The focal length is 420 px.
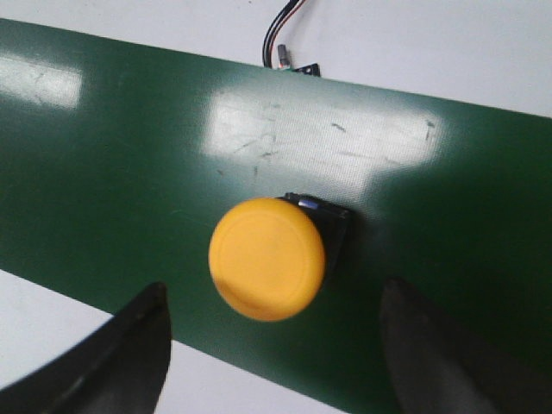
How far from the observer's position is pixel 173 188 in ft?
0.73

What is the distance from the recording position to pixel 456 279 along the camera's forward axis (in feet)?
0.60

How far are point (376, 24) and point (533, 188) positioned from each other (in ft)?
0.46

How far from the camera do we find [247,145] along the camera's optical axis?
0.21 m

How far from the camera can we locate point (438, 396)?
8.1 cm

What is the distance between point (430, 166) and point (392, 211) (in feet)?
0.08

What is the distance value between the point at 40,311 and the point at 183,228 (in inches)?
7.83

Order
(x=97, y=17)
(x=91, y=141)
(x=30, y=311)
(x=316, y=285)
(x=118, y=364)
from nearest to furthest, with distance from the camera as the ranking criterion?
(x=118, y=364), (x=316, y=285), (x=91, y=141), (x=97, y=17), (x=30, y=311)

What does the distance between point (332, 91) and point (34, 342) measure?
12.28 inches

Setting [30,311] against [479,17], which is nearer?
[479,17]

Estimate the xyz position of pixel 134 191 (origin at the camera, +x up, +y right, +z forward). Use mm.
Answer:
(3, -76, 231)

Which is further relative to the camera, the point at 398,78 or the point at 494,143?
the point at 398,78

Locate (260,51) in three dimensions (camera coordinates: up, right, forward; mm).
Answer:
(95, -8, 277)

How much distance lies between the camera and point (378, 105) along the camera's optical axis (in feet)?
0.64

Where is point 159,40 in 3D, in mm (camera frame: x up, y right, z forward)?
(109, -80, 298)

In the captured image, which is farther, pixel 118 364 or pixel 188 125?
pixel 188 125

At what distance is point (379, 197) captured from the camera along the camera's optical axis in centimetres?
19.3

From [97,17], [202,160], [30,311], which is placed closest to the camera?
[202,160]

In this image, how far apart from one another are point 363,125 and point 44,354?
0.31 meters

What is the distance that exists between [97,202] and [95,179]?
0.041 feet

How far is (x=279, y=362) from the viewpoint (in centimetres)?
20.7

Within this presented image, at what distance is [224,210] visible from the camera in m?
0.21

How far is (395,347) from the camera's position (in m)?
0.10
